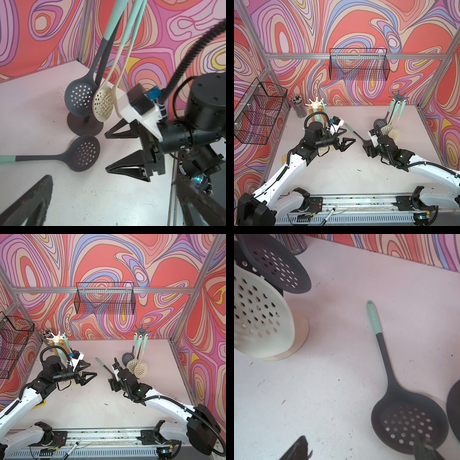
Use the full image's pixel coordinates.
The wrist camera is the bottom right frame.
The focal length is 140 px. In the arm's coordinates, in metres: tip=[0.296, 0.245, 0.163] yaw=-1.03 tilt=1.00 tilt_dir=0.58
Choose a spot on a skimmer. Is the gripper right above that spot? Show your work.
Skimmer: at (385, 358)
Going straight down, the gripper lands at: (365, 449)
Gap right in the image ≈ 0.043 m
Gap up in the image ≈ 0.149 m
Image right, in the arm's axes = (cos(yaw), sin(yaw)) = (cos(-1.03), sin(-1.03)) = (0.515, -0.857)
Image up, in the arm's axes = (-sin(yaw), cos(yaw)) = (0.857, 0.515)
Move = gap right · image right + gap up · image up = 0.043 · (0.515, -0.857) + 0.149 · (0.857, 0.515) = (0.150, 0.040) m
Goal = tip + move = (0.296, 0.245) + (0.150, 0.040) = (0.446, 0.285) m
Length of the move = √(0.150² + 0.040²) = 0.155 m
Lined up (within 0.02 m)? 0.155 ≥ 0.02, so no
